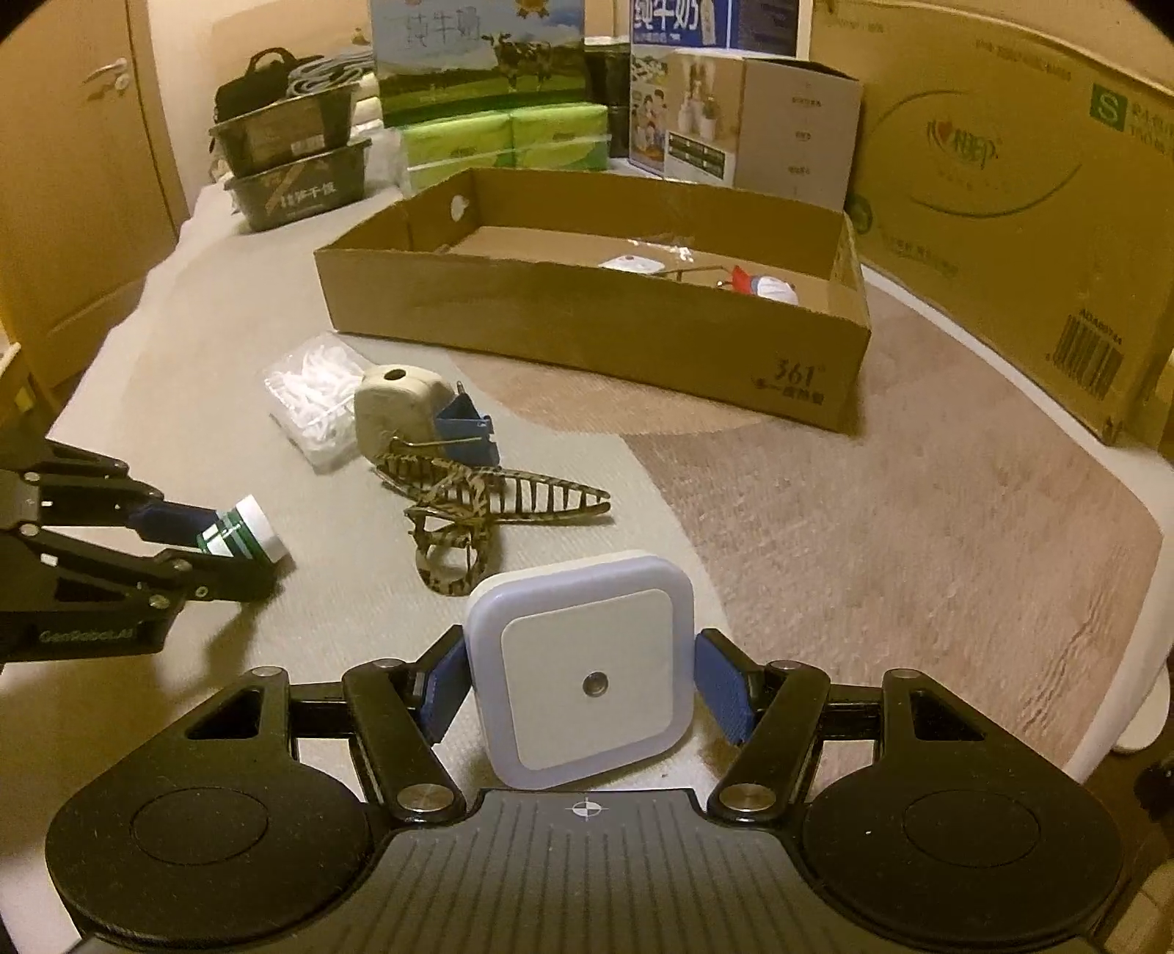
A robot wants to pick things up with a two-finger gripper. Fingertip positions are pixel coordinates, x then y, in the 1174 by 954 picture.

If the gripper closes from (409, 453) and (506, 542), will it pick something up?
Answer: No

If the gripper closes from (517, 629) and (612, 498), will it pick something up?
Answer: No

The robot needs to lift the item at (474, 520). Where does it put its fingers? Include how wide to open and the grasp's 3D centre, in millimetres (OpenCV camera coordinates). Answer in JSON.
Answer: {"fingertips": [[391, 561], [503, 437]], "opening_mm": 82, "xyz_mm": [-58, -6, 232]}

